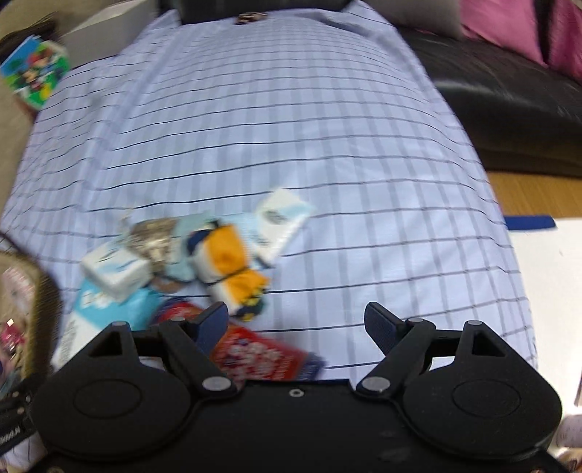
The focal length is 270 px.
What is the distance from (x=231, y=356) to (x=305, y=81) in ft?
1.364

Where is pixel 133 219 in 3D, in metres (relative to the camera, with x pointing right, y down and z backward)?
(-0.216, -0.028, -0.313)

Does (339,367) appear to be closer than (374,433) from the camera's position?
No

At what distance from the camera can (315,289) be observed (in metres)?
0.266

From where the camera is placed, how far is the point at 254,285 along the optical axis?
0.239 metres

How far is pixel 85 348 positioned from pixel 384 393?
9.5cm

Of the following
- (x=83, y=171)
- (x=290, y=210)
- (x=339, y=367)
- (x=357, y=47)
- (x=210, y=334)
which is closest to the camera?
(x=210, y=334)

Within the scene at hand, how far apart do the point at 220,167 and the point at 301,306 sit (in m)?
0.201

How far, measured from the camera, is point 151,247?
0.853ft

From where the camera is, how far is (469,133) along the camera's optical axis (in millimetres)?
546

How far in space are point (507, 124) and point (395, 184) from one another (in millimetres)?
540

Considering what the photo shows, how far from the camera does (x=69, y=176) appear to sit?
310 millimetres

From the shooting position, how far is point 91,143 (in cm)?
32.1

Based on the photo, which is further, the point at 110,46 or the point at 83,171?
the point at 110,46

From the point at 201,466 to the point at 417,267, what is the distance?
0.869 ft

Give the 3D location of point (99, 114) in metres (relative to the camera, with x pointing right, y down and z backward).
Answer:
(-0.345, -0.223, -0.344)

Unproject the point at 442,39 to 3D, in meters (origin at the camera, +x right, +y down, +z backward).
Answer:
(0.455, -0.629, -0.578)

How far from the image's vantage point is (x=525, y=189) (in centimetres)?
71.0

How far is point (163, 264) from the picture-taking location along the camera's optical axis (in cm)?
25.5

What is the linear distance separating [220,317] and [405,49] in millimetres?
705

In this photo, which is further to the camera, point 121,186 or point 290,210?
point 121,186

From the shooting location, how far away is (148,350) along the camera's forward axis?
0.087 m

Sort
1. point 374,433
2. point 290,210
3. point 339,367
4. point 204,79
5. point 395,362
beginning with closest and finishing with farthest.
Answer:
1. point 374,433
2. point 395,362
3. point 339,367
4. point 290,210
5. point 204,79
